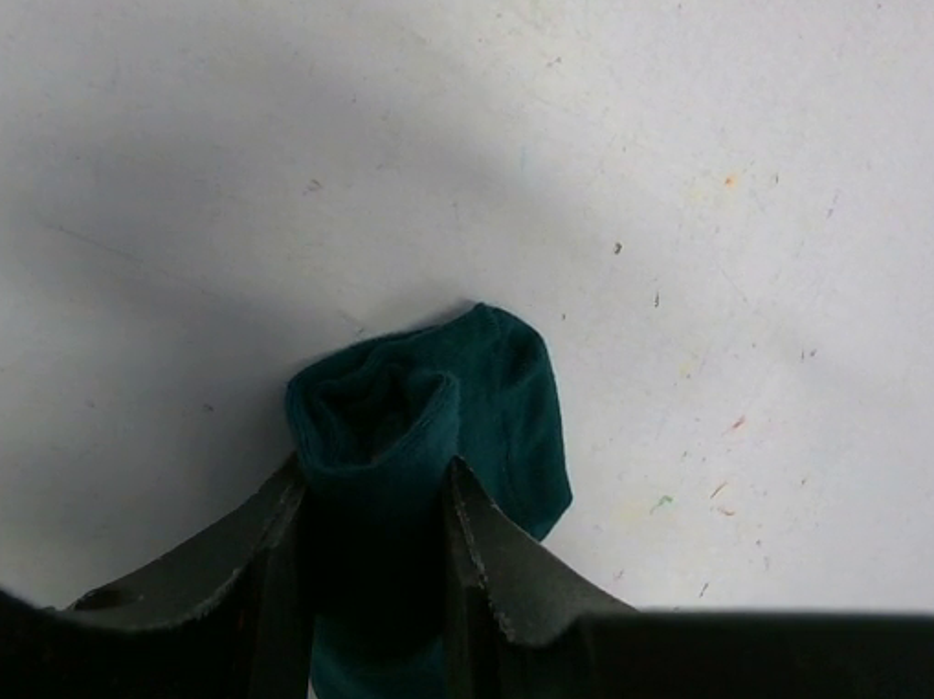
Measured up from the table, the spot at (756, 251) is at 0.0 centimetres.
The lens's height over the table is 12.9 centimetres.
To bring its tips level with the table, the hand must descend 1.8 centimetres.
